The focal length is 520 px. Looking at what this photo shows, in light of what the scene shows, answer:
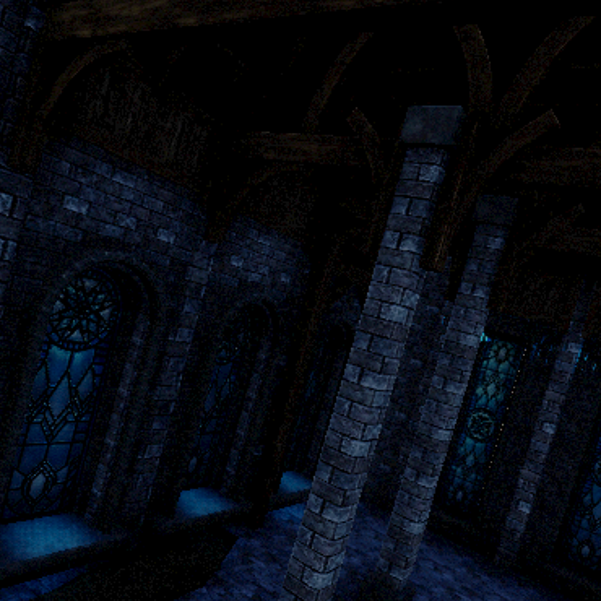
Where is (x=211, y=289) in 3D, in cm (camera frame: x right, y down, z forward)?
(-146, -14, 870)

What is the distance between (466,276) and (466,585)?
666 cm

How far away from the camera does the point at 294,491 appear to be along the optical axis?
11554mm

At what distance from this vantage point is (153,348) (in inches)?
301

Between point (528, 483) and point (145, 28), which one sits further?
point (528, 483)

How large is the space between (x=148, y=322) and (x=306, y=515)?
11.9ft

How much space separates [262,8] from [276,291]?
6.39 m

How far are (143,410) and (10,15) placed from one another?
523cm

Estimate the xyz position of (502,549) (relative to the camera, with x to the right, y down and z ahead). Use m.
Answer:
(4.81, 5.95, 11.78)

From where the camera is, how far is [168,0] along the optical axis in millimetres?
4654

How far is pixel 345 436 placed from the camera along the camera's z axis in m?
5.99

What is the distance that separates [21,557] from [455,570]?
8.72m

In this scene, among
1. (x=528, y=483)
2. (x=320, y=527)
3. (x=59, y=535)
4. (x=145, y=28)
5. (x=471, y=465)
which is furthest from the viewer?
(x=471, y=465)

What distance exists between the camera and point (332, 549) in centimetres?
589

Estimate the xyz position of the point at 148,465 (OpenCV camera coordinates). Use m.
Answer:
(-2.44, 2.69, 8.27)

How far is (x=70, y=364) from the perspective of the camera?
7.37m

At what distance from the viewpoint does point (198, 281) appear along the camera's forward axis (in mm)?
8344

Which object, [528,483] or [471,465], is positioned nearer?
[528,483]

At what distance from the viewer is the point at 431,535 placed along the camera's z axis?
12718mm

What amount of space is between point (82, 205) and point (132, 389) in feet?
8.94

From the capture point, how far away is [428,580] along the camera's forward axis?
10.2 meters

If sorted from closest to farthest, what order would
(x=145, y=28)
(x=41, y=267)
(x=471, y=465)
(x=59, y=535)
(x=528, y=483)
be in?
(x=145, y=28) → (x=41, y=267) → (x=59, y=535) → (x=528, y=483) → (x=471, y=465)

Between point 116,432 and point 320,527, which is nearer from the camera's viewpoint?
point 320,527
